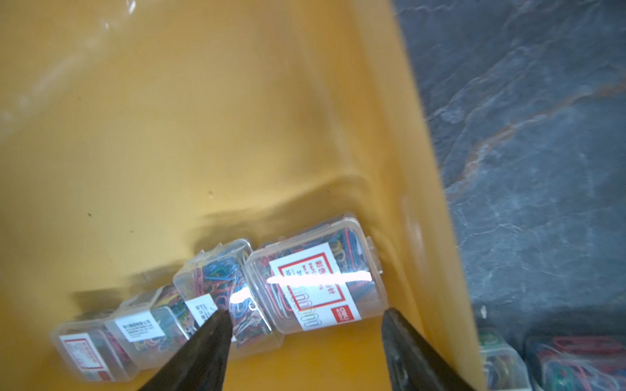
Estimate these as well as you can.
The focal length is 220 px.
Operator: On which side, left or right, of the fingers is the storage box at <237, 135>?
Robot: Left.
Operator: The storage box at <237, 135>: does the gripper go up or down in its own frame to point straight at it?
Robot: Up.
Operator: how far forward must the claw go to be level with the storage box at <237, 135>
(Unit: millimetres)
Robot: Around 66 mm.
